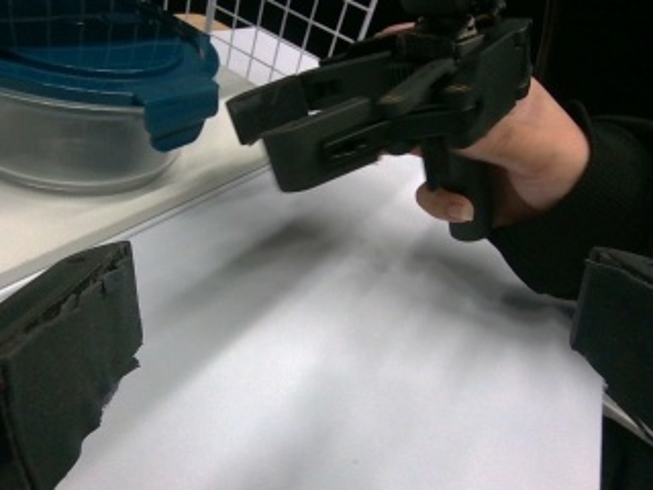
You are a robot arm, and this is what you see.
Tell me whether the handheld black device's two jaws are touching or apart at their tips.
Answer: The tips of the jaws are apart.
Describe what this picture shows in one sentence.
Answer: A hand in a dark sleeve holds a black gripper device over a white surface, with a clear container with a blue lid at the upper left and dark gripper jaws at the lower left and right edges.
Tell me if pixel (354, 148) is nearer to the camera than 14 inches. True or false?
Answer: True.
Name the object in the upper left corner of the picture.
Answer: It is a clear, round food container with a blue lid.
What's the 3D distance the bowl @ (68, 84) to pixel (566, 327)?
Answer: 13.1 inches.
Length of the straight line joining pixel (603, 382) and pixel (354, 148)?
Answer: 9.3 inches.
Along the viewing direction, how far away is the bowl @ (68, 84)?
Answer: 7.3 inches.
